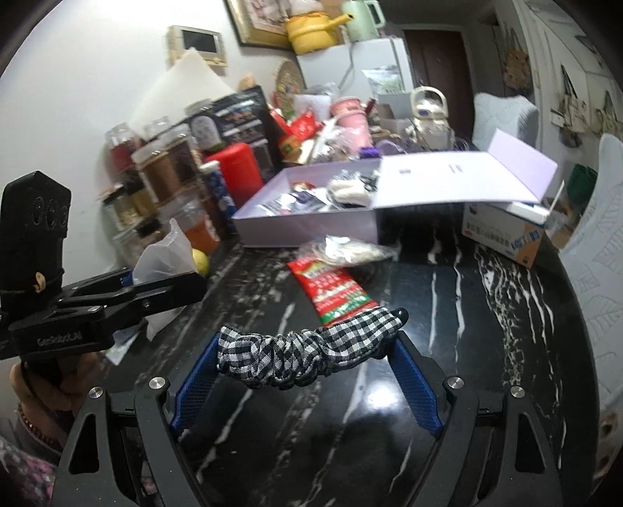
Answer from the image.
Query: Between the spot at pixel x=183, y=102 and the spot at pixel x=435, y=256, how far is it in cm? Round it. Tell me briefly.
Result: I get 67 cm.
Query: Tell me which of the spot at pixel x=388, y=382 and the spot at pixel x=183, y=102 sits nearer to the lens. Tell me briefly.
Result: The spot at pixel x=388, y=382 is the nearer one.
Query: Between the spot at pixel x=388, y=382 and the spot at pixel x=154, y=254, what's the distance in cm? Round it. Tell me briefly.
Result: Around 20 cm.
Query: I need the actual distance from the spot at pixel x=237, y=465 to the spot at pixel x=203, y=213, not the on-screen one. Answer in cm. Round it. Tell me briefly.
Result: Approximately 36 cm.
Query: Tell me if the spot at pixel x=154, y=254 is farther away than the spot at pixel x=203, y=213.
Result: nope
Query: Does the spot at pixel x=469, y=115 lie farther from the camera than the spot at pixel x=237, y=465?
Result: yep
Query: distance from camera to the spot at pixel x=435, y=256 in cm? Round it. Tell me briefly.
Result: Maybe 27 cm.
